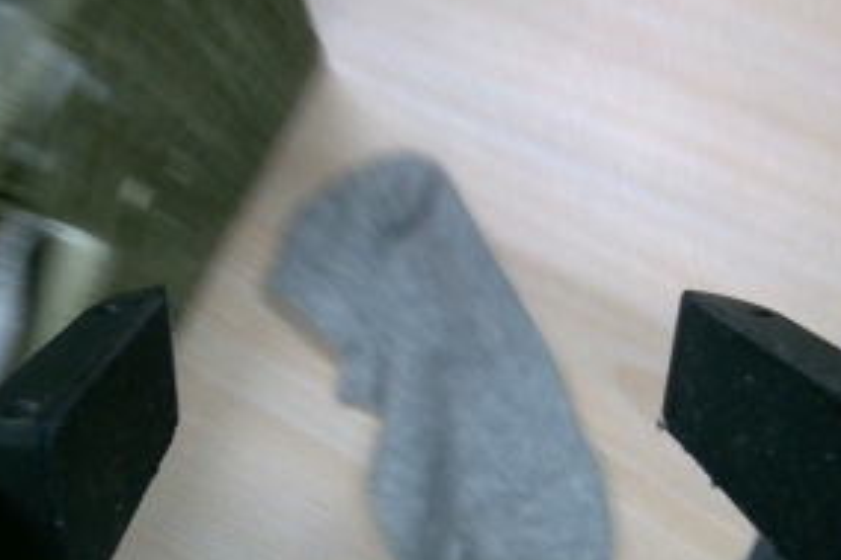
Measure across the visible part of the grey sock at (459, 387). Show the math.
Actual size ~ 5.7 cm
Opposite edges: (383, 422), (545, 349)
Apparent size = sqrt((545 - 383)**2 + (422 - 349)**2) = 178 px
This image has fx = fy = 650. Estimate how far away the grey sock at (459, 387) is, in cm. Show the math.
Distance = focal length * actual size / apparent size = 650 * 5.7 / 178 = 20.8 cm
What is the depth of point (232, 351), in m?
0.217
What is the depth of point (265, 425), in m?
0.214
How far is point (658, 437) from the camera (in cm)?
20.0
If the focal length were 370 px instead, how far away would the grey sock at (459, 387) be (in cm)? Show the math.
Distance = focal length * actual size / apparent size = 370 * 5.7 / 178 = 11.8 cm
